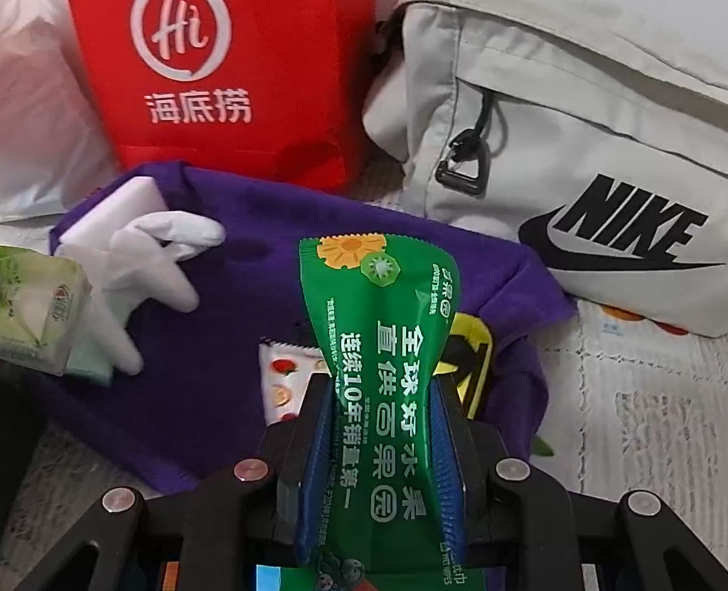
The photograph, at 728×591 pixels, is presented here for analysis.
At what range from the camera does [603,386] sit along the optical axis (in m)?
0.238

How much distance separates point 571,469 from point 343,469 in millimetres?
160

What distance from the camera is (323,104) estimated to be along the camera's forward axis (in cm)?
28.0

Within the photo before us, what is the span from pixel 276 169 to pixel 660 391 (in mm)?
319

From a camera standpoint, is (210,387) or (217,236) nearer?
(210,387)

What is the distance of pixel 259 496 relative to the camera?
0.074m

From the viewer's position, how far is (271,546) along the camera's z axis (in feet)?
0.215

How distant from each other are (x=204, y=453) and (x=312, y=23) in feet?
0.861

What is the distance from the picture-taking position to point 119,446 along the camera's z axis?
7.20 inches

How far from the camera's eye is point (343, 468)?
0.109 m

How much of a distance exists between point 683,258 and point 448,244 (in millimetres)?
157

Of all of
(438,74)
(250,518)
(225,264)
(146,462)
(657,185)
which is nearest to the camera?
(250,518)

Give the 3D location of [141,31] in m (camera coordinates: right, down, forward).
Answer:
(-0.167, -0.191, 0.248)

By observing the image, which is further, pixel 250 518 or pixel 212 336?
pixel 212 336

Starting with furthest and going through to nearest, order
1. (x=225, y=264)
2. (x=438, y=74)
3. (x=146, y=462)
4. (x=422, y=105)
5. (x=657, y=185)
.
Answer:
1. (x=225, y=264)
2. (x=422, y=105)
3. (x=438, y=74)
4. (x=657, y=185)
5. (x=146, y=462)

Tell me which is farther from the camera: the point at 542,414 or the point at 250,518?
the point at 542,414

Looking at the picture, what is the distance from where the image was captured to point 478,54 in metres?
0.216

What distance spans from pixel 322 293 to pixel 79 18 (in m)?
0.327

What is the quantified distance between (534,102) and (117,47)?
0.305 m

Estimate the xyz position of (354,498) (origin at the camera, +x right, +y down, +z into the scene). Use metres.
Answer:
(-0.003, 0.053, 0.105)

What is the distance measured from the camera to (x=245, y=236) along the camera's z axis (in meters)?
0.322

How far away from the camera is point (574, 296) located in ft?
0.937

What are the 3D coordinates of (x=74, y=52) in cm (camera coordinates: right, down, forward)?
(-31.0, -24.9, 33.3)
